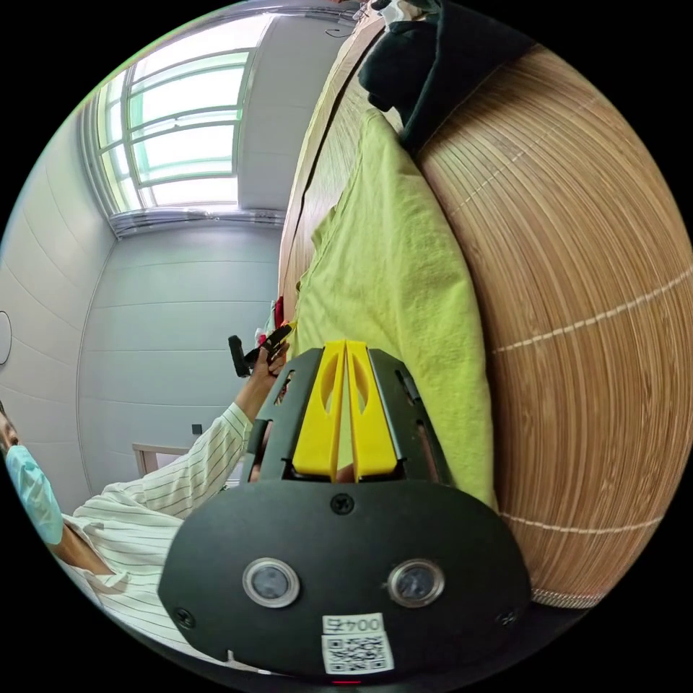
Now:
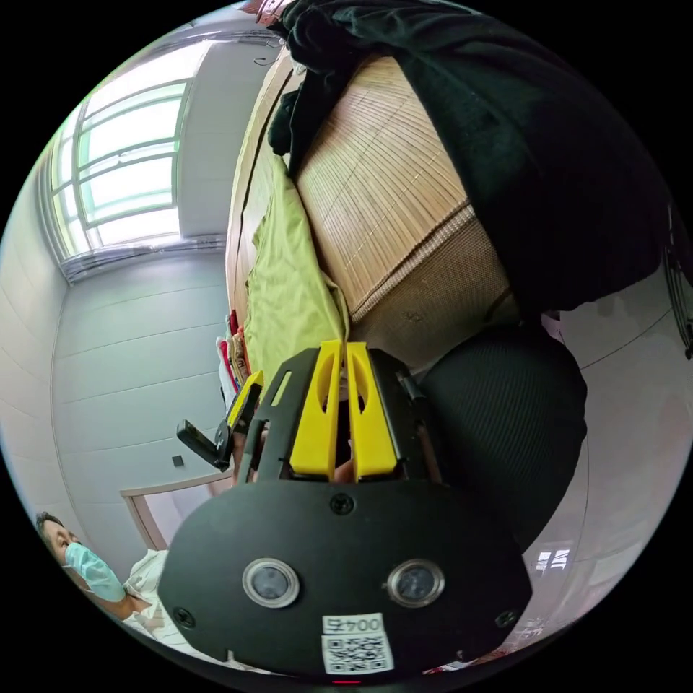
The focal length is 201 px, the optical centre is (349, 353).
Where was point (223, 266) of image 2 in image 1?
[278, 245]
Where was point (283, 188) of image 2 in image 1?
[389, 168]
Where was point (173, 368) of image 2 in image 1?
[213, 338]
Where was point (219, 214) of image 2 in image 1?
[280, 190]
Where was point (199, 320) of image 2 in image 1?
[247, 295]
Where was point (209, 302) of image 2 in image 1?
[260, 278]
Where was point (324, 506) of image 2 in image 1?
on the gripper
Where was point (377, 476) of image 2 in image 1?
on the gripper
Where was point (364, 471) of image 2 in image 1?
on the gripper
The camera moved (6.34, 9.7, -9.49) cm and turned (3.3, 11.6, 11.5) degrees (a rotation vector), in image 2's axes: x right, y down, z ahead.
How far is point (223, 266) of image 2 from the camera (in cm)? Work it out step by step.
In image 1: (278, 245)
Lens distortion: too large to triangulate
Depth by eye ~ 196.4 cm
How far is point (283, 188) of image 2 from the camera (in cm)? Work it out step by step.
In image 1: (389, 168)
Lens distortion: too large to triangulate
Depth by eye ~ 18.7 cm
